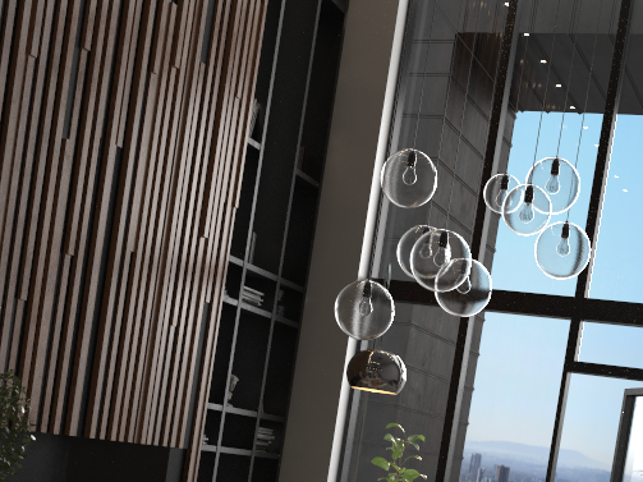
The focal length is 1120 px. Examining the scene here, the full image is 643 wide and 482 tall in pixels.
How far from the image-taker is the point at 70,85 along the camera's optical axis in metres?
6.22

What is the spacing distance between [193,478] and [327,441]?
1560 mm

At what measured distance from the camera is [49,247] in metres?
6.06

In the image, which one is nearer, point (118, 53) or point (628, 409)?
point (118, 53)

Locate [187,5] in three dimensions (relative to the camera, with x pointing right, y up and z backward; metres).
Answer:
(-0.76, 1.31, -7.06)

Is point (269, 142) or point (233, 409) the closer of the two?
point (233, 409)

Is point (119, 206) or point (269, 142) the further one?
point (269, 142)

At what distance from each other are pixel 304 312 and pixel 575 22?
297cm

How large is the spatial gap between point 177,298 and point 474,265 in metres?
2.92

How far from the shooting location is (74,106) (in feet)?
20.4

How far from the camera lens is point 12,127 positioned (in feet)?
19.0

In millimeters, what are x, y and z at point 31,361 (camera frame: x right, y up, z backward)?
(-1502, -626, -5958)

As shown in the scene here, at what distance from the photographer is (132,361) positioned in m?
6.69

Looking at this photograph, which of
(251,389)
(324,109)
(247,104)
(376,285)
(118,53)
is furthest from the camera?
(324,109)

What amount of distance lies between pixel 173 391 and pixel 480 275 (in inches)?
121

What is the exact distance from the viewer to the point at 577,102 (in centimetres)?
867

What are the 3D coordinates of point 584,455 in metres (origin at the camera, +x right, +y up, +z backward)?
(6.05, -4.81, -25.12)

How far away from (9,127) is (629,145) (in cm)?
459

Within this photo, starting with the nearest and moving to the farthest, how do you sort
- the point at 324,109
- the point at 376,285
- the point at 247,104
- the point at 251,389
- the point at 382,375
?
the point at 376,285, the point at 382,375, the point at 247,104, the point at 251,389, the point at 324,109

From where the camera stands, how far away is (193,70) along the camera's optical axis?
7166 millimetres

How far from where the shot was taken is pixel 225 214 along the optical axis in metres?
7.57

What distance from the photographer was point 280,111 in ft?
29.1

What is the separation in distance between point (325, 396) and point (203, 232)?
202 centimetres
